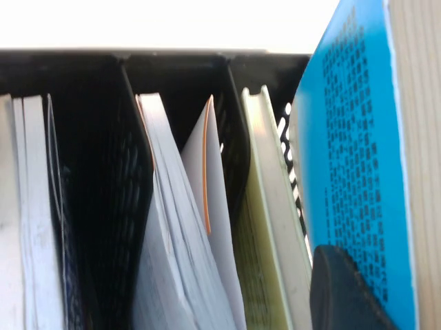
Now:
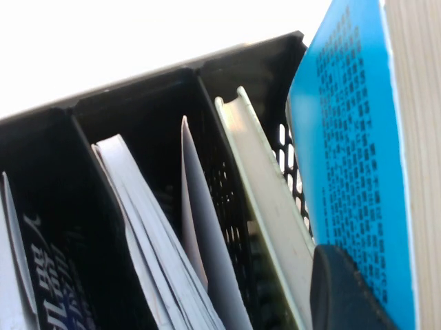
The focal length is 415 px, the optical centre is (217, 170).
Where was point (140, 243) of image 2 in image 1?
[163, 187]
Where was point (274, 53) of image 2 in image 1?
[287, 66]
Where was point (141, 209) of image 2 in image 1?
[167, 160]
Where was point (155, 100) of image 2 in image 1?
[186, 73]
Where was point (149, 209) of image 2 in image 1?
[173, 162]
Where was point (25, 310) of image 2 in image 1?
[52, 215]
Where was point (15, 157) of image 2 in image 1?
[60, 85]
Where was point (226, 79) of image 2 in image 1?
[245, 74]
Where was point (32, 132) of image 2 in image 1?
[83, 68]
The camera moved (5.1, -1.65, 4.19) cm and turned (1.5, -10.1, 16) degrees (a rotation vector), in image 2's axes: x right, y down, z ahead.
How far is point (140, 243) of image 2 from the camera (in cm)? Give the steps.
In image 1: (163, 187)
Lens distortion: small
With the camera's turn undone = (163, 187) rotated by (-1.5, 10.1, -16) degrees = (244, 202)
Disparity in x = 244 - 140 = 104 px
Pixels from centre = 244 - 217 = 27 px
Depth = (focal length * move right - pixels from centre * move ahead) / disparity = (415 * 5.1 - 27 * 4.19) / 104 = (2116.5 - 113.13) / 104 = 2003.37 / 104 = 19.3 cm
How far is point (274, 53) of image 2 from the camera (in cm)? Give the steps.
In image 1: (287, 66)
Lens distortion: small
With the camera's turn undone = (287, 66) rotated by (-1.5, 10.1, -16) degrees = (332, 47)
Disparity in x = 332 - 274 = 58 px
Pixels from centre = 332 - 217 = 115 px
Depth = (focal length * move right - pixels from centre * move ahead) / disparity = (415 * 5.1 - 115 * 4.19) / 58 = (2116.5 - 481.85) / 58 = 1634.65 / 58 = 28.2 cm
